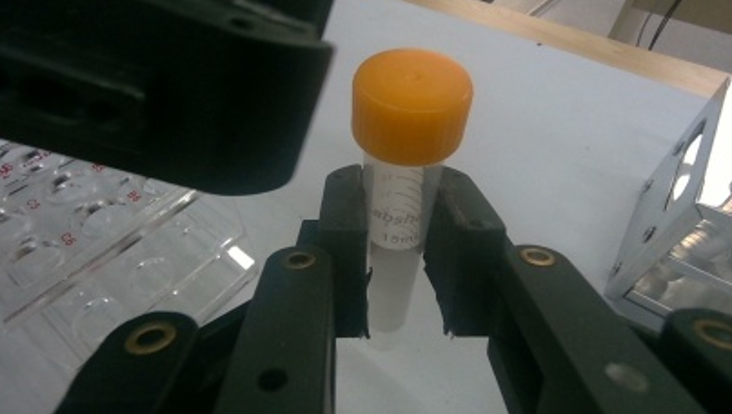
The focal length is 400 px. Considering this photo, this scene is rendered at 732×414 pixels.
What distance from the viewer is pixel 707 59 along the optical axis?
1.682 m

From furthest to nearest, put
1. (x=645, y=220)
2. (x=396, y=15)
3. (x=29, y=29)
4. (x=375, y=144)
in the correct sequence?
(x=396, y=15)
(x=645, y=220)
(x=375, y=144)
(x=29, y=29)

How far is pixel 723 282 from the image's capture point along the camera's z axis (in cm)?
15.5

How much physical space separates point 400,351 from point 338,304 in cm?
11.3

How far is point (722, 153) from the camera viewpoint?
0.157 m

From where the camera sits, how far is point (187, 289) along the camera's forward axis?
0.643 ft

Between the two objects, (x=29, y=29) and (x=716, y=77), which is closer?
(x=29, y=29)

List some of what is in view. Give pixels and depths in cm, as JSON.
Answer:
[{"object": "rack", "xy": [680, 231], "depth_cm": 15.3}, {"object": "tube", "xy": [398, 231], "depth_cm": 8.0}, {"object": "well plate", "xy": [98, 258], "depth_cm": 12.5}]

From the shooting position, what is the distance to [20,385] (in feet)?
0.547

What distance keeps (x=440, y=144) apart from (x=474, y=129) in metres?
0.233

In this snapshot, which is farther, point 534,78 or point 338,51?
point 338,51

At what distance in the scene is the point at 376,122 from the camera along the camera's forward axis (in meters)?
0.060

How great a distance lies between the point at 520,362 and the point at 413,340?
11.7 centimetres

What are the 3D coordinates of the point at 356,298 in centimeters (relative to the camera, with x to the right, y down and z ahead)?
(-0.2, 1.8, 7.8)

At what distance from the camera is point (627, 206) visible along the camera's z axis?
0.236 meters

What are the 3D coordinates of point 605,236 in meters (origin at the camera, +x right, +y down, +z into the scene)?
(0.135, 0.017, 0.221)

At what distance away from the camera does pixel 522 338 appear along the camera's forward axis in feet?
0.226

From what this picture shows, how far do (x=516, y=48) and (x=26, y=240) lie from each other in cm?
37.1
